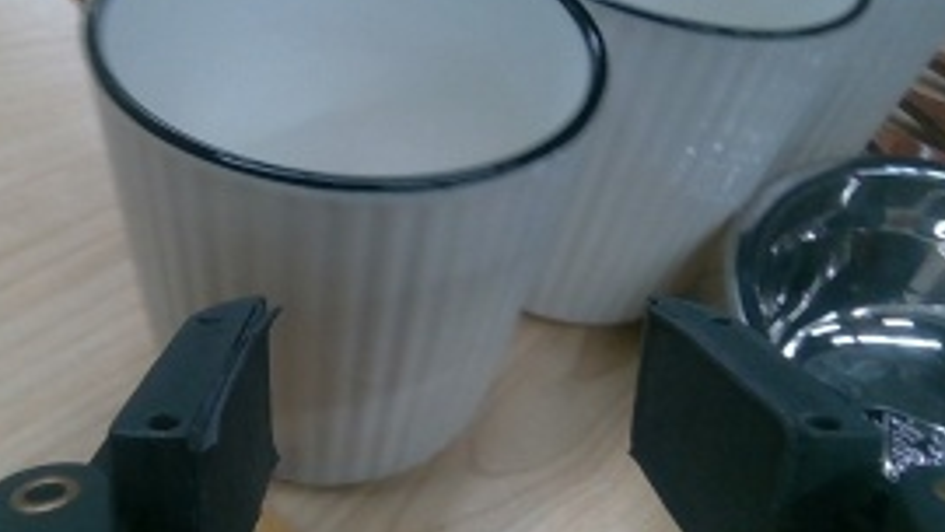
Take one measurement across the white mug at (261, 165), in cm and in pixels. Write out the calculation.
Physical size ≈ 8.0 cm
Edge pixels: (98, 106), (535, 265)
Size in the image = √((535 - 98)² + (265 - 106)²) = 465 px
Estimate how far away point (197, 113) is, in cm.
15.9
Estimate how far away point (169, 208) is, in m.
0.121
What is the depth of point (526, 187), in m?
0.119
